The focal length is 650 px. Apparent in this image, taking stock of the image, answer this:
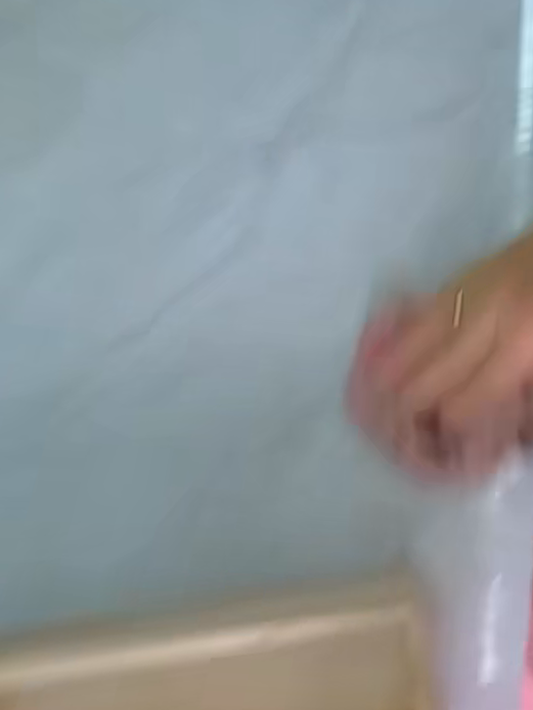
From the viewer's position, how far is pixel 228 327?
40.1 centimetres

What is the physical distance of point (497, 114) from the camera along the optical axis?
0.368 metres

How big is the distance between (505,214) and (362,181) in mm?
89

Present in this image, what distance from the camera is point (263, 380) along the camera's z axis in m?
0.392

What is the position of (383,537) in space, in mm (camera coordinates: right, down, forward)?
(67, 96, 363)

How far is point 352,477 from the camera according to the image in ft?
1.216

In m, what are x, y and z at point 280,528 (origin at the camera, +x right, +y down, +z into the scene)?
(0.012, 0.090, 0.369)

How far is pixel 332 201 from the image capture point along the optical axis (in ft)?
1.256

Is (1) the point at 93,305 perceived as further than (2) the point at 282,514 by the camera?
Yes

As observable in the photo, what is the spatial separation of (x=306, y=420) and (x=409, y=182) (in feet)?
0.504

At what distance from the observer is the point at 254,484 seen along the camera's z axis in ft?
1.243

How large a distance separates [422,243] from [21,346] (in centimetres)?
24.8

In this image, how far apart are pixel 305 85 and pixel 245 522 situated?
10.19 inches

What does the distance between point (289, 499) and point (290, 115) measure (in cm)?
22.7

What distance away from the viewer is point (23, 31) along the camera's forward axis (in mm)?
441

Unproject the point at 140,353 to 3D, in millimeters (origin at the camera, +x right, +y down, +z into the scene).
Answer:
(-69, -5, 415)

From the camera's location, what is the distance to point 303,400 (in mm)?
383

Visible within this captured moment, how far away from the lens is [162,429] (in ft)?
1.323

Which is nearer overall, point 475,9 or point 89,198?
point 475,9

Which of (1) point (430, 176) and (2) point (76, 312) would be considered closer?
(1) point (430, 176)

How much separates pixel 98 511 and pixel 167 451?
0.046 m
